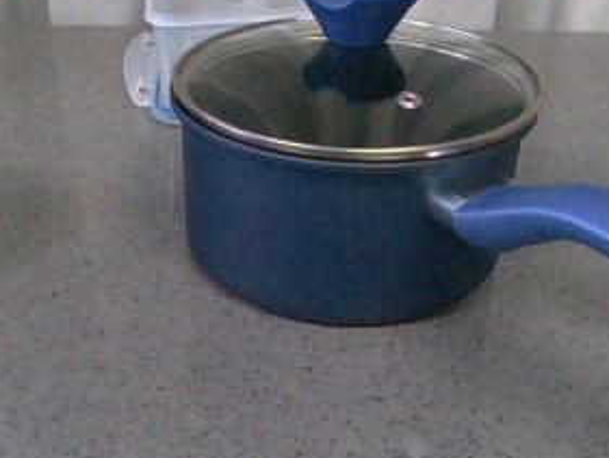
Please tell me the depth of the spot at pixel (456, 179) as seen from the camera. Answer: Close to 35.7 cm.
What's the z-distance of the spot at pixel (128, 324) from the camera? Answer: Maybe 38.9 cm.
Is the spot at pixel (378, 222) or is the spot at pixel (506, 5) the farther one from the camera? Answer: It would be the spot at pixel (506, 5).
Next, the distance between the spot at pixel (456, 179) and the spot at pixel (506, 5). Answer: It's about 49.0 cm.
